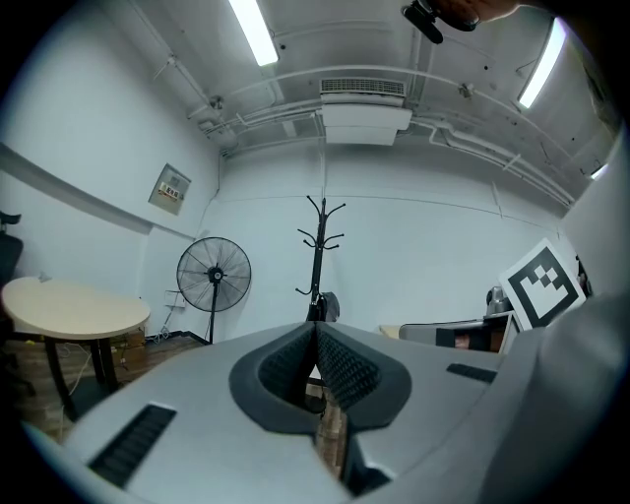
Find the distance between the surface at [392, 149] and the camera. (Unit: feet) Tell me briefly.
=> Approximately 6 ft.
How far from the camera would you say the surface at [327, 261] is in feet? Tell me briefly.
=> 5 ft, roughly.
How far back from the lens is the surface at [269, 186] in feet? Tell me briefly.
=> It's about 7 ft away.
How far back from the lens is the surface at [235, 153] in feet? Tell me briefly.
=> The depth is 7 ft.
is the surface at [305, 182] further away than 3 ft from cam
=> yes
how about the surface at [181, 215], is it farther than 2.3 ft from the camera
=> yes
